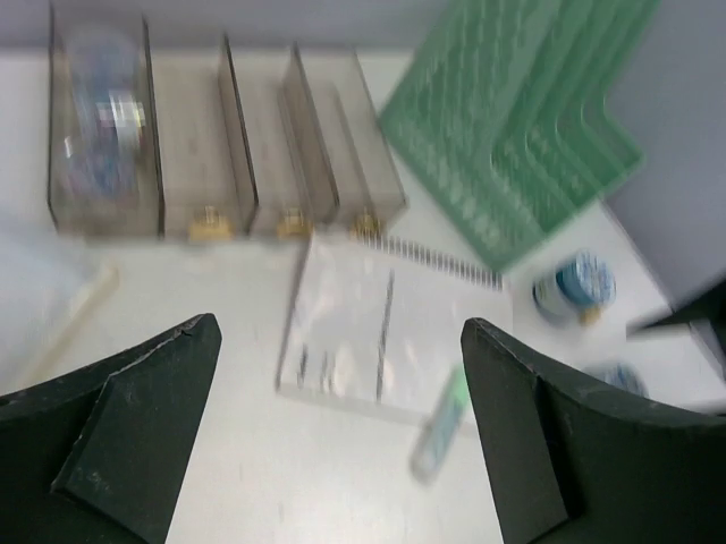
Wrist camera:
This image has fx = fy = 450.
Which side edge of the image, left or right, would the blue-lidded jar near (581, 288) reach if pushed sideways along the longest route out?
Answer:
left
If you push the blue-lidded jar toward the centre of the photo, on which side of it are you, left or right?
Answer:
right
